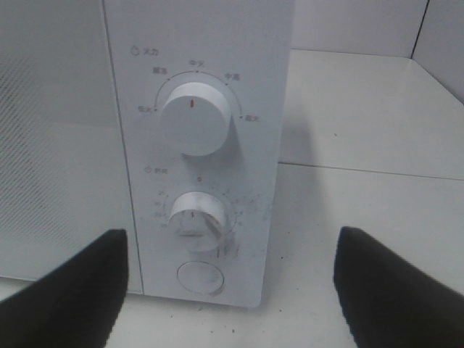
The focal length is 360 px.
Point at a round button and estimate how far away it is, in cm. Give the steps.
Pixel: (201, 277)
Edges: (177, 277), (222, 277)
Size in pixels = 222 - 177 = 45 px
Real size: about 3.5 cm
Depth = focal length * real size / size in pixels = 360 * 3.5 / 45 = 28.0 cm
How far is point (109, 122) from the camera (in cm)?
21.3
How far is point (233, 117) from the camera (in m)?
0.202
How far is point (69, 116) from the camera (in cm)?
21.5
